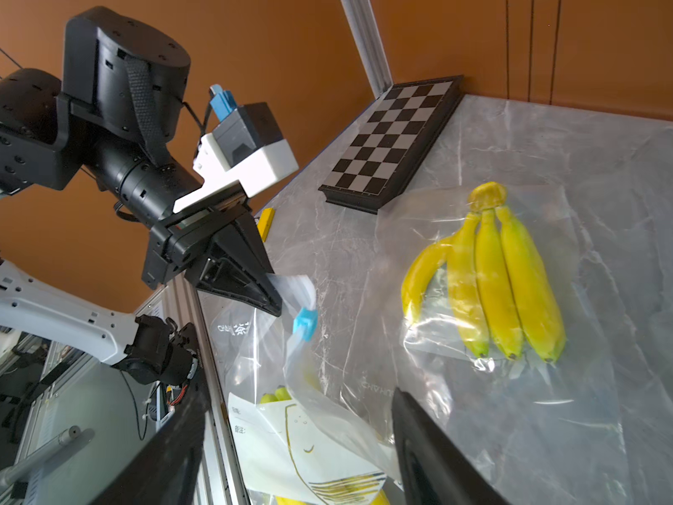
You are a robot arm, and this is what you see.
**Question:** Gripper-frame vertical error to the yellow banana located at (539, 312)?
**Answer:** Down: 3.9 in

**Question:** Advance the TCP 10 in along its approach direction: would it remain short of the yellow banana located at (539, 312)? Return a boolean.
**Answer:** False

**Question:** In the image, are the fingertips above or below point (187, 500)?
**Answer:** Above

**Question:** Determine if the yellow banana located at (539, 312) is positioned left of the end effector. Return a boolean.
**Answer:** False

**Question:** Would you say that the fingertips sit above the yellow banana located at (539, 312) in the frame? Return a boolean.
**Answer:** False

